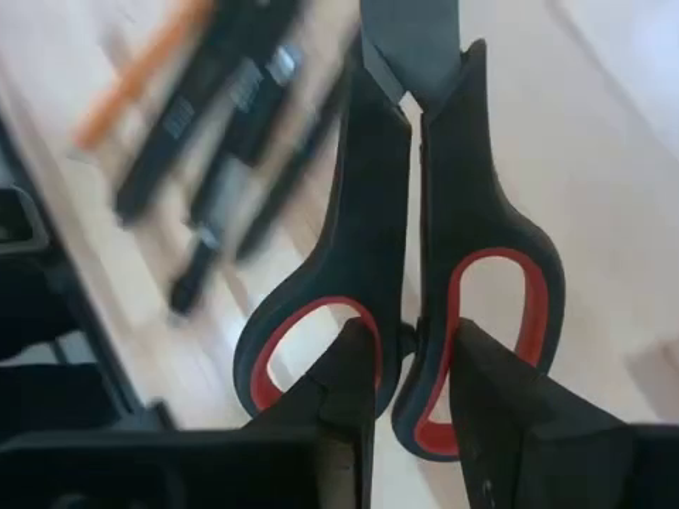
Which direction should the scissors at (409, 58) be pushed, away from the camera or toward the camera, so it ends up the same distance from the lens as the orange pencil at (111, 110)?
Away from the camera
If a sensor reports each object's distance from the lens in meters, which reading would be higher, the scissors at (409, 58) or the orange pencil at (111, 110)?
The orange pencil
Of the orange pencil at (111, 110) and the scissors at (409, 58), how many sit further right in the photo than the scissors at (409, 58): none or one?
None
